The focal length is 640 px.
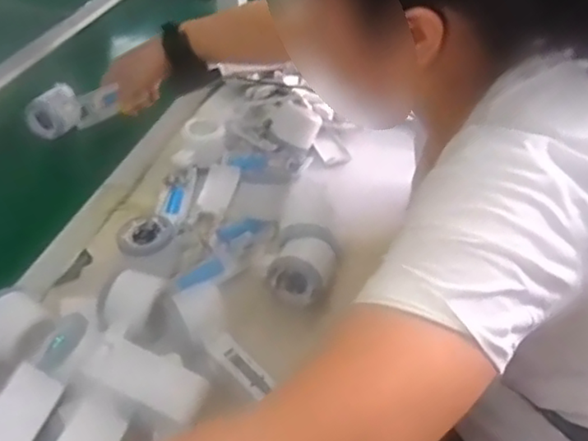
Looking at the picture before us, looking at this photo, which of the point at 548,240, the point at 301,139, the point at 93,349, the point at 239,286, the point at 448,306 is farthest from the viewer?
the point at 301,139

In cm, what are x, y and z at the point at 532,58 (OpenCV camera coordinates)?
(17.2, -11.7, 45.9)

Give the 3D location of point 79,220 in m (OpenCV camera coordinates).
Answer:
(-0.246, 0.000, 0.748)

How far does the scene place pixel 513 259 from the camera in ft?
1.266

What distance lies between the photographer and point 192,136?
794 mm

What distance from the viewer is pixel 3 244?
5.290 ft

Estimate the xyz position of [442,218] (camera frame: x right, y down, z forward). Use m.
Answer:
(0.091, -0.001, 0.392)

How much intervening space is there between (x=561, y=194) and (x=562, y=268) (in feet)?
0.161

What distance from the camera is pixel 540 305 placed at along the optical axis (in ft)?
1.368

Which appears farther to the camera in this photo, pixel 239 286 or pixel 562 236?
pixel 239 286

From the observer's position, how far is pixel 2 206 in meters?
1.574

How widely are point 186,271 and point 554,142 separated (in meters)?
0.398

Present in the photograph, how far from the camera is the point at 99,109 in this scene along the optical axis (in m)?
0.851

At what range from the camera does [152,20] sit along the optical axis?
134.3cm

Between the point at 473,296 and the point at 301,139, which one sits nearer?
the point at 473,296

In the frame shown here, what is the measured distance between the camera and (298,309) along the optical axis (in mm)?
650

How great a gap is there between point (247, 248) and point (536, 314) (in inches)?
13.05

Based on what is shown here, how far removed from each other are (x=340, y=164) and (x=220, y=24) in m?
0.337

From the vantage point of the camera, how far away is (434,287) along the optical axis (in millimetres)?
366

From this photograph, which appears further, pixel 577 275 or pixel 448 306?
pixel 577 275

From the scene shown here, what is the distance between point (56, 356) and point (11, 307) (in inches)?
4.35

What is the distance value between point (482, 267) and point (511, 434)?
313mm

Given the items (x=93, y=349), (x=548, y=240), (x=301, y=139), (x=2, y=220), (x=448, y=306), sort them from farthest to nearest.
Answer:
1. (x=2, y=220)
2. (x=301, y=139)
3. (x=93, y=349)
4. (x=548, y=240)
5. (x=448, y=306)
